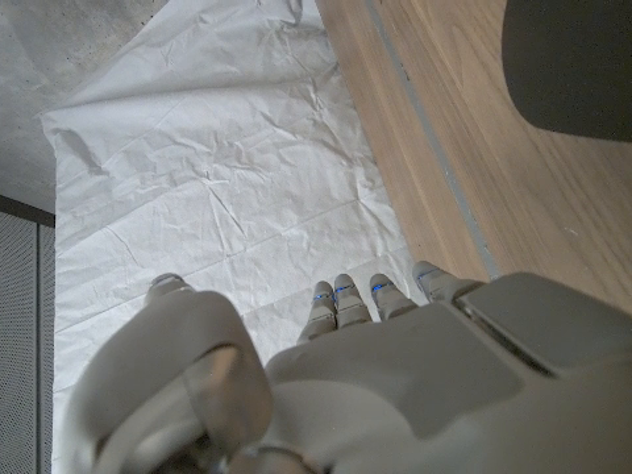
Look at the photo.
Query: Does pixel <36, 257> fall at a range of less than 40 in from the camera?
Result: No.
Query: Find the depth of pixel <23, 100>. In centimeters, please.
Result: Around 89.7 cm.
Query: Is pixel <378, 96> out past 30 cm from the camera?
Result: Yes.
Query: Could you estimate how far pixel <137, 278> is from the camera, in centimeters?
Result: Around 62.7 cm.
